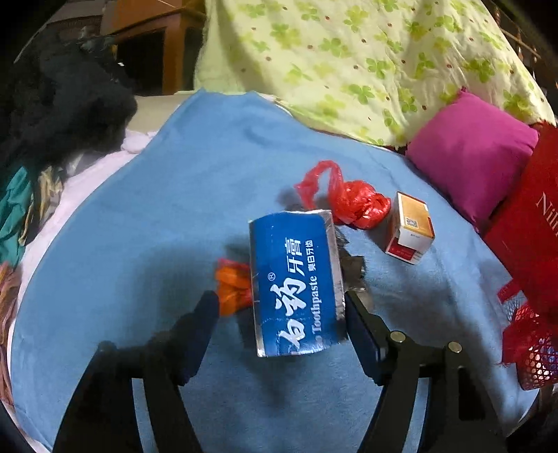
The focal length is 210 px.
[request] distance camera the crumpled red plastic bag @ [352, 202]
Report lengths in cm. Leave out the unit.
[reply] 23.7
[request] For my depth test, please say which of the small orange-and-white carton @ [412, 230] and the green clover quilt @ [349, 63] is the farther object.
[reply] green clover quilt
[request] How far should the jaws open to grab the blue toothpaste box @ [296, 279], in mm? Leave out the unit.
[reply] 49
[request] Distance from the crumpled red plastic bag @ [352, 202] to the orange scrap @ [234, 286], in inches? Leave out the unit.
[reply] 6.4
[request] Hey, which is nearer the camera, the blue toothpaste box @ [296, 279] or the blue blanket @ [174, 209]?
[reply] blue toothpaste box
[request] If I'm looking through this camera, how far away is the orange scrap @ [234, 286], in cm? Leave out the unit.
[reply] 16.6
